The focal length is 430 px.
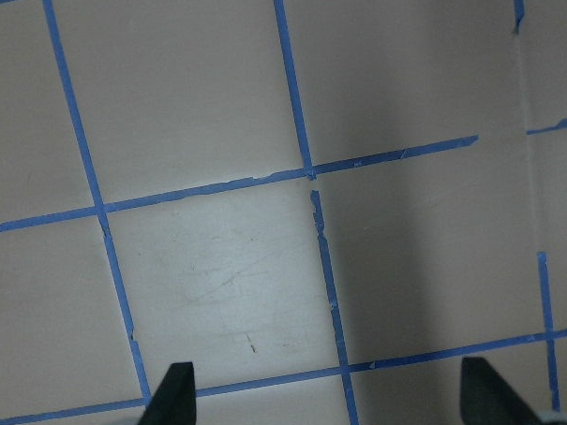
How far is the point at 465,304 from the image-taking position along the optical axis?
1.629 ft

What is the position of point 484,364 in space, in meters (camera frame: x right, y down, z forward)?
(0.064, 0.049, 0.137)

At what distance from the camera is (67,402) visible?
53.6 centimetres

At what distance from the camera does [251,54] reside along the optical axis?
18.15 inches

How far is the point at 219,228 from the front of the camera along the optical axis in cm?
49.3

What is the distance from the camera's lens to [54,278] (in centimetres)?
51.0

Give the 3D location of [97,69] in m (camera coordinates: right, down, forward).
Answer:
(-0.200, -0.154, 0.470)

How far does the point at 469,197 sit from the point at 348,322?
198mm

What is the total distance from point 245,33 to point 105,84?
16.1 cm

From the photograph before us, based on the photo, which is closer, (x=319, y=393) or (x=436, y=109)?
(x=436, y=109)

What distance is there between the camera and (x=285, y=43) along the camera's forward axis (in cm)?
45.8

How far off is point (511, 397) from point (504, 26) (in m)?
0.444

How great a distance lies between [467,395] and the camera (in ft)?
0.457

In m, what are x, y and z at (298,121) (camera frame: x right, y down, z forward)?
(0.016, -0.099, 0.471)

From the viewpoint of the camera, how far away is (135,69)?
46.8 cm

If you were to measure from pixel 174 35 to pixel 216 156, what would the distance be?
0.135 m

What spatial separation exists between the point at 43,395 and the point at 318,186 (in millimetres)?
421

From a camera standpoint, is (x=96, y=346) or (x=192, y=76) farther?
(x=96, y=346)

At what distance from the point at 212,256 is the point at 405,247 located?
0.722ft

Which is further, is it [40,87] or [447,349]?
[447,349]

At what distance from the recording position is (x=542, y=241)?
48.1cm
